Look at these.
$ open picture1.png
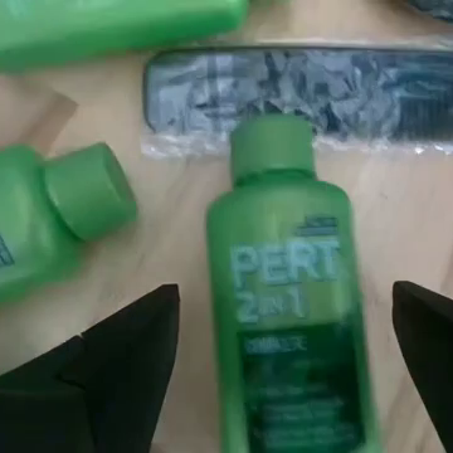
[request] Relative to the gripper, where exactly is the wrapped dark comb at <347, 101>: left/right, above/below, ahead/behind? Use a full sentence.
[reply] I can touch the wrapped dark comb at <347, 101> with my fingertips by moving 0.8 inches to the right, 1.9 inches up and 1.6 inches forward.
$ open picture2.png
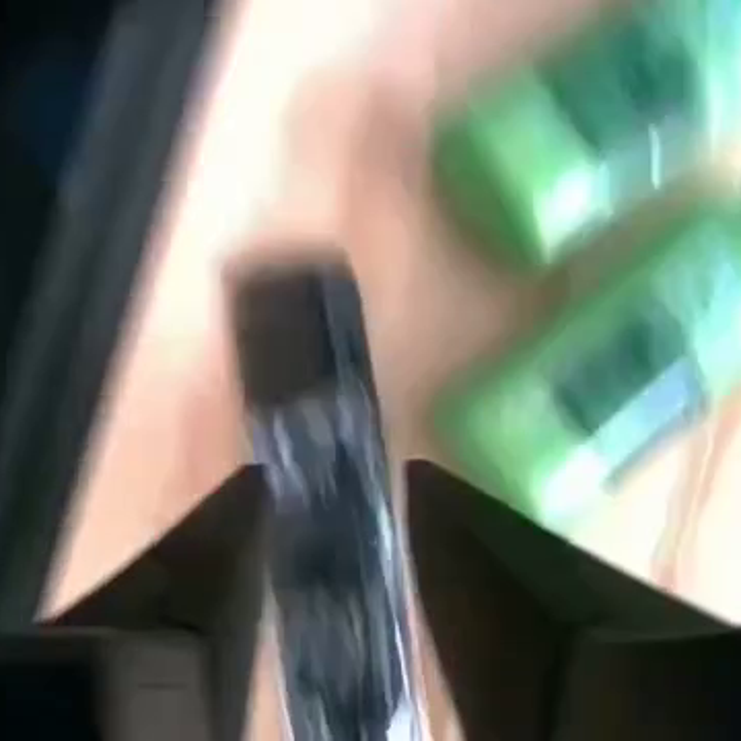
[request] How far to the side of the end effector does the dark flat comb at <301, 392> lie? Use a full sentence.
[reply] The side offset from the fingertips to the dark flat comb at <301, 392> works out to 0.3 inches to the left.
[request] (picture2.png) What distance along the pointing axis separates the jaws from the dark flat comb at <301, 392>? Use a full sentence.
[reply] Depth-wise, along the approach, the dark flat comb at <301, 392> lies in front of the fingers by 1.0 inches.
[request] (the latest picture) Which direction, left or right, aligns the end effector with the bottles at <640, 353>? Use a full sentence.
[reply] To bring the tool in line with the bottles at <640, 353>, nudge it right.
